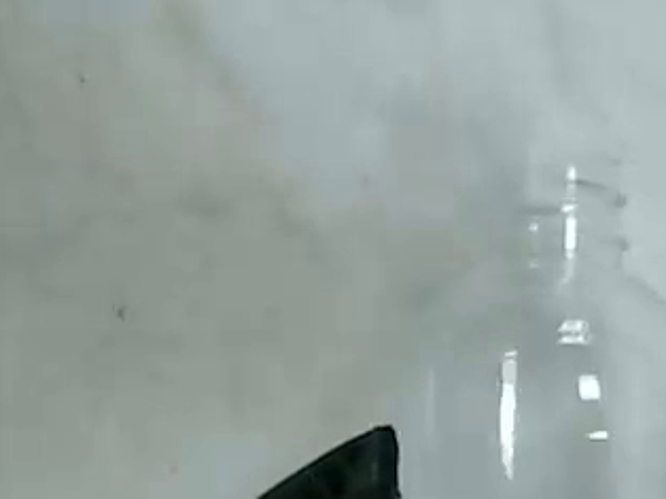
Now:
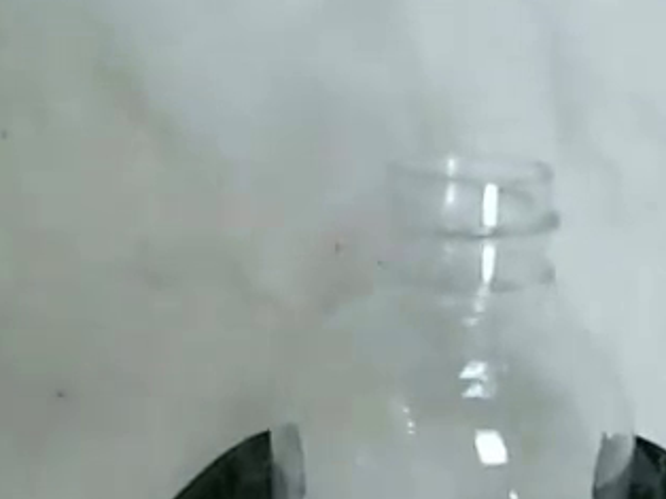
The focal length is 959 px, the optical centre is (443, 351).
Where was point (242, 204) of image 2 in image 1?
[288, 147]
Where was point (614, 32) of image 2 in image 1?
[602, 0]
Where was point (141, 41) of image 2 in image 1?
[207, 7]
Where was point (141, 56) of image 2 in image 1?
[206, 20]
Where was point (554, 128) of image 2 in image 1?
[553, 81]
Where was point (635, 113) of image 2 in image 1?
[621, 68]
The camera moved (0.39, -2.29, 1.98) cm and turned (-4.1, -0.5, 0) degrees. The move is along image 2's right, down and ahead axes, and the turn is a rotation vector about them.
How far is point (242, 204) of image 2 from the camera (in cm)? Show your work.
Match in image 1: (288, 147)
Lens distortion: small
With the camera's turn undone = (288, 147) rotated by (4.1, 0.5, 0) degrees = (294, 74)
Parallax in y = 74 − 204 = -130 px
Pixels from centre = 74 − 351 = -277 px
Depth = (focal length × move down − pixels from centre × move ahead) ÷ parallax = (959 × (-2.29) − (-277) × 1.98) ÷ (-130) = (-2196.11 − (-548.46)) ÷ (-130) = -1647.65 ÷ (-130) = 12.7 cm
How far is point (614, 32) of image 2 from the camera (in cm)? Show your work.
Match in image 1: (602, 0)
Lens distortion: small
With the camera's turn undone = (602, 0) rotated by (4.1, 0.5, 0) degrees = (615, -81)
Parallax in y = -81 − 32 = -113 px
Pixels from centre = -81 − 351 = -432 px
Depth = (focal length × move down − pixels from centre × move ahead) ÷ parallax = (959 × (-2.29) − (-432) × 1.98) ÷ (-113) = (-2196.11 − (-855.36)) ÷ (-113) = -1340.75 ÷ (-113) = 11.9 cm
